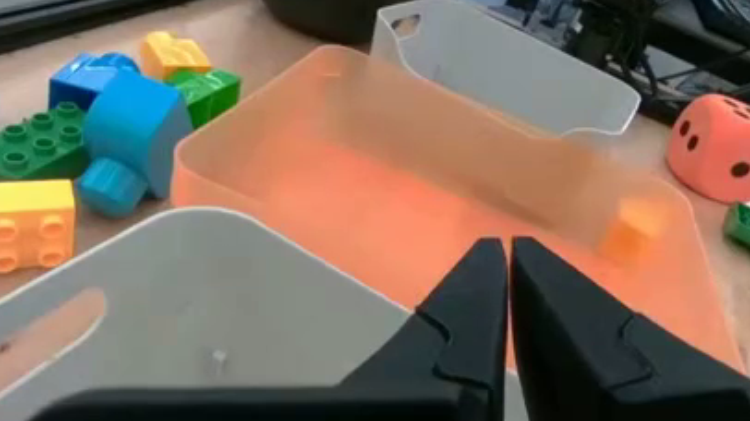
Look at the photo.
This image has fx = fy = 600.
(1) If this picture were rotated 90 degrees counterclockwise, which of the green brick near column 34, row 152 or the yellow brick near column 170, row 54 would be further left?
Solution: The yellow brick.
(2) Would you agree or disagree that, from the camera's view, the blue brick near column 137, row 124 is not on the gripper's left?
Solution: Disagree.
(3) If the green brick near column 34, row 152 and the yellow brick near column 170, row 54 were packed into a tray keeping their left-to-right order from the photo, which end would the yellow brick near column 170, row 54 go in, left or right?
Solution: Right.
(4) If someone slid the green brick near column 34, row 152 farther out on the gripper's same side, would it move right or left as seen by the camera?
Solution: Left.
